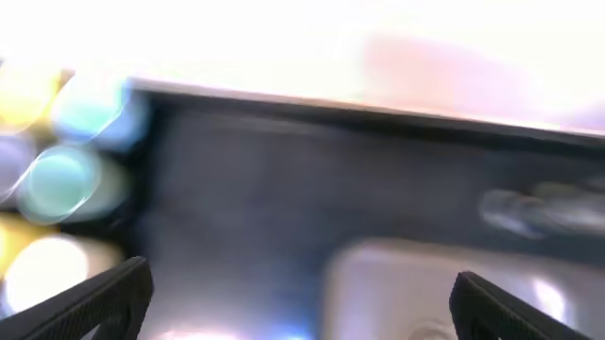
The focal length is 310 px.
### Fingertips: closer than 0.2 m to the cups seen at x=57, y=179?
no

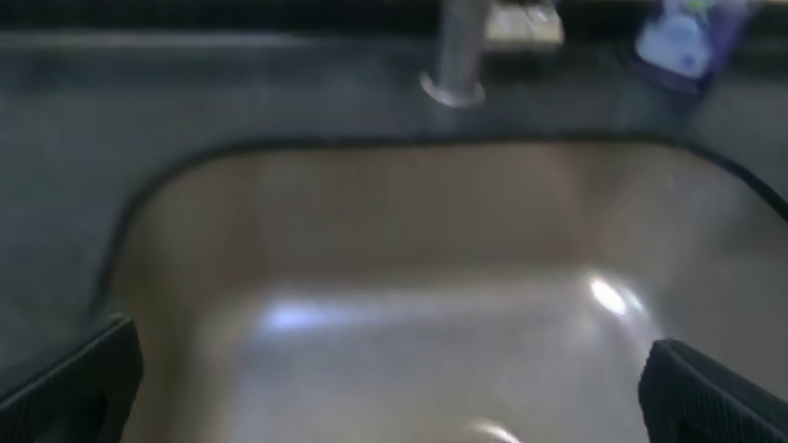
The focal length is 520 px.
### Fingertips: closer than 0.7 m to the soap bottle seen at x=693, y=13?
yes

